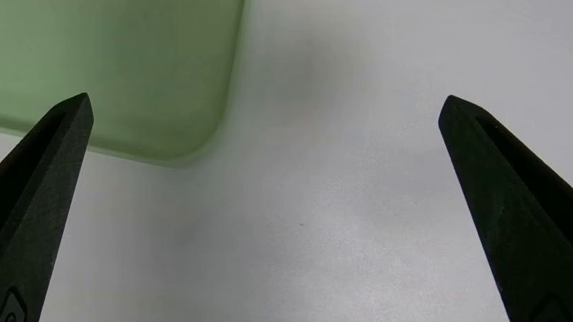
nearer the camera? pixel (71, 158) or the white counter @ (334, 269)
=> Closer: pixel (71, 158)
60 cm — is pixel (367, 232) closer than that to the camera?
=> Yep
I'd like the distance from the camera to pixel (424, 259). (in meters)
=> Close to 0.248 m.
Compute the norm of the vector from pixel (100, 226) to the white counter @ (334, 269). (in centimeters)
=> Around 12.9 cm.
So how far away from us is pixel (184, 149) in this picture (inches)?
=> 9.5 in or so.
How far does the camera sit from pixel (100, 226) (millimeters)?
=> Roughly 245 mm.
